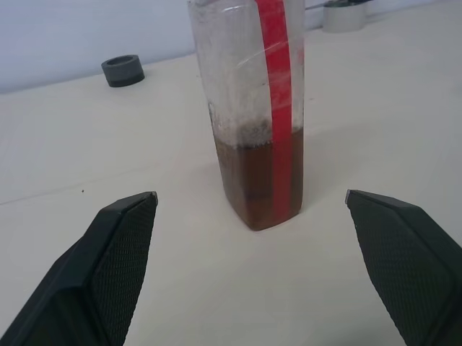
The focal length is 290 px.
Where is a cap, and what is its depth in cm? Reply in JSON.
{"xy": [123, 70], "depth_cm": 48.3}
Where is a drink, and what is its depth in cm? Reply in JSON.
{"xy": [246, 163], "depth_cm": 17.0}
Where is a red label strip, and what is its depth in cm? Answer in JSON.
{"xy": [271, 11], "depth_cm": 13.2}
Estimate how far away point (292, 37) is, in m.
0.14
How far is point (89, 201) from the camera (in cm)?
25.3
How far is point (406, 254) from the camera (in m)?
0.07
